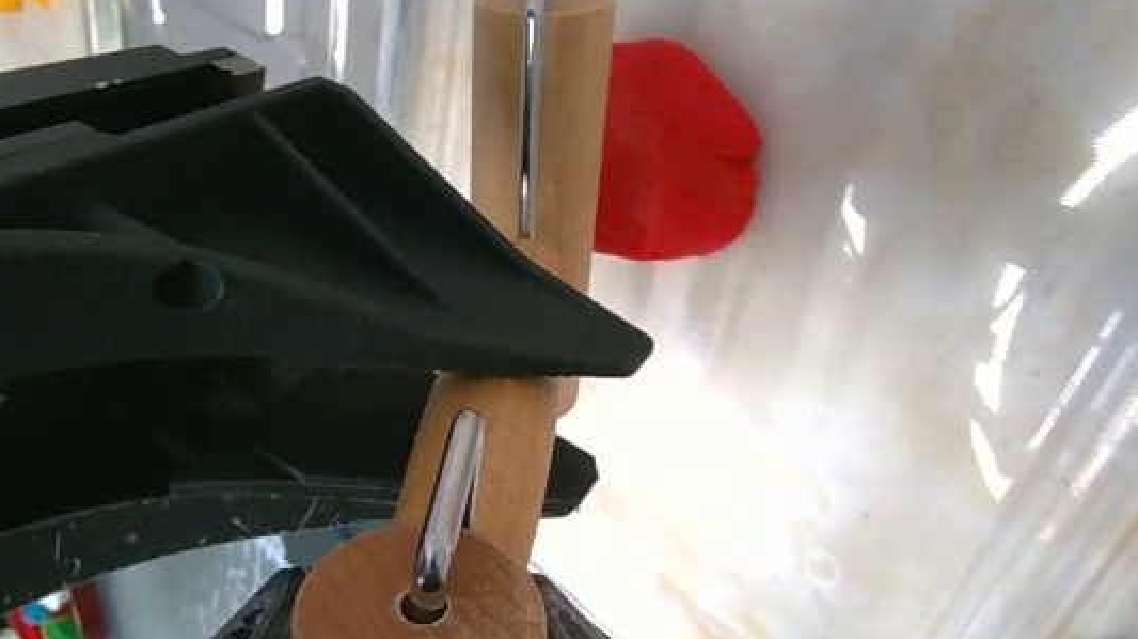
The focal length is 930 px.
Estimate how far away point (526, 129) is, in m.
0.18
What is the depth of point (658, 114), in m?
0.24
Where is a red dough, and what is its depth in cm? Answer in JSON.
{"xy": [684, 142], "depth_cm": 23.7}
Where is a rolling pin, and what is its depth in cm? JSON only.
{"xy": [419, 633], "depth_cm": 10.4}
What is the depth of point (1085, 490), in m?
0.21
